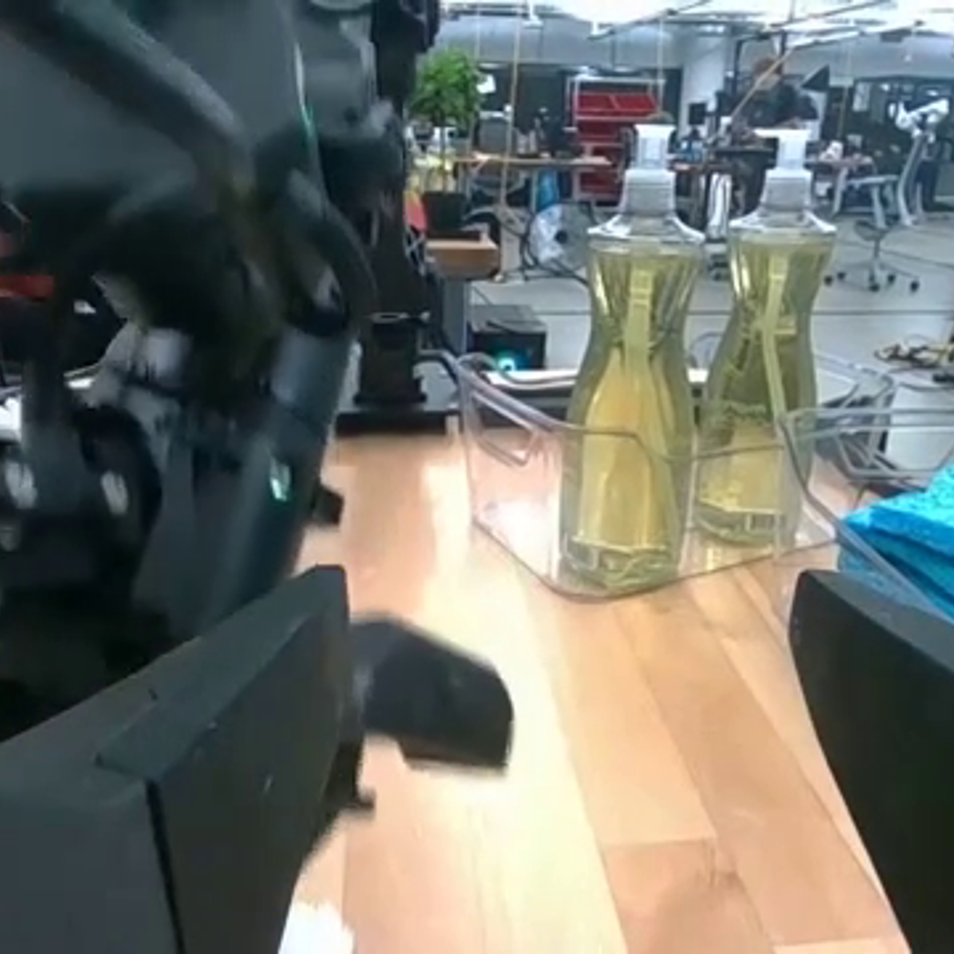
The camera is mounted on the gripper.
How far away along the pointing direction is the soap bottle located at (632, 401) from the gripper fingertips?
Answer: 37.0 centimeters.
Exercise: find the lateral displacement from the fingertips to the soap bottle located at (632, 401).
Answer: Right: 6.9 centimeters.
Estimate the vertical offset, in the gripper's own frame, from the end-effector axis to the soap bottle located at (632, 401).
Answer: Down: 7.2 centimeters.
